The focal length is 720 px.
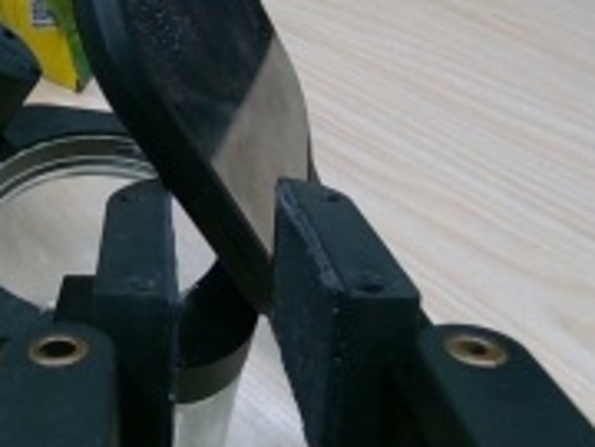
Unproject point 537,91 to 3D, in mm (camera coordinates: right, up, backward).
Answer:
(115, 66, -378)

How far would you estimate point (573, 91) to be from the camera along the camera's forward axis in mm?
383

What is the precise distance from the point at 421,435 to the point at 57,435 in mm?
35

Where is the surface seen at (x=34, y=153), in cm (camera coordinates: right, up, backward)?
(-6.3, 1.7, -16.4)

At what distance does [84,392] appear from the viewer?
0.062 metres

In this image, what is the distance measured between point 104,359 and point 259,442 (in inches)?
6.13

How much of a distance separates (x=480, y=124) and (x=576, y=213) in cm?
6.0

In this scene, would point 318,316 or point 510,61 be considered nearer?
point 318,316

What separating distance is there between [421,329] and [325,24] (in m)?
0.337

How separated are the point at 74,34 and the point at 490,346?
0.272m

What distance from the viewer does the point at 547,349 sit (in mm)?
261

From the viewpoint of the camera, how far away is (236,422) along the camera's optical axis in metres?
0.215

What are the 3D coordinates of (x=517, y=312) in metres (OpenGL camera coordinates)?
(0.074, -0.031, -0.270)

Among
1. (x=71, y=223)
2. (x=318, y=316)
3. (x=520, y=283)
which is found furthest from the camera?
(x=520, y=283)

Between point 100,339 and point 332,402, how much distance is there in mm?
26

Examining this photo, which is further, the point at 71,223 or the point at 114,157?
the point at 71,223

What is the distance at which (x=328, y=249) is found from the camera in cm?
8.4

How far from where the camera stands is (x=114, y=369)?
66 mm

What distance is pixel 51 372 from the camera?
2.51 inches

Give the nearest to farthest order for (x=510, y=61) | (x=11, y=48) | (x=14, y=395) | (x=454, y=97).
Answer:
1. (x=14, y=395)
2. (x=11, y=48)
3. (x=454, y=97)
4. (x=510, y=61)

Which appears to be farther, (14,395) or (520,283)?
(520,283)

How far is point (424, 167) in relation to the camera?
1.047 ft

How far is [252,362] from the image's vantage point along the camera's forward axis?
23.1cm
